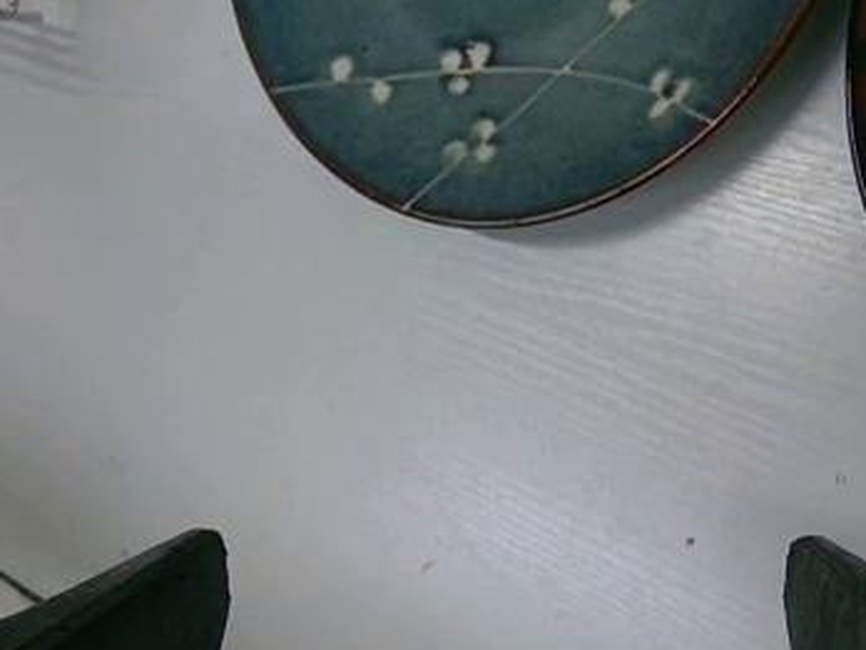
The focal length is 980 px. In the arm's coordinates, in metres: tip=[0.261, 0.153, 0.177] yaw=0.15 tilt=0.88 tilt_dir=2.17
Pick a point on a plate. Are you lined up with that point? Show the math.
Plate: pixel (498, 26)
Spot straight below the gripper: (778, 443)
Offset right in the picture: about -0.088 m
Offset up in the picture: about 0.130 m
Picture right, in the arm's axes = (cos(yaw), sin(yaw)) = (cos(0.15), sin(0.15)) = (0.989, 0.149)
Picture up, in the arm's axes = (-sin(yaw), cos(yaw)) = (-0.149, 0.989)
Move = offset right * picture right + offset up * picture up = -0.088 * (0.989, 0.149) + 0.130 * (-0.149, 0.989) = (-0.106, 0.115) m
Target = tip + move = (0.261, 0.153) + (-0.106, 0.115) = (0.155, 0.268) m
Length of the move = sqrt((-0.106)^2 + 0.115^2) = 0.156 m
Lined up (within 0.02 m)? 0.156 >= 0.02, so no
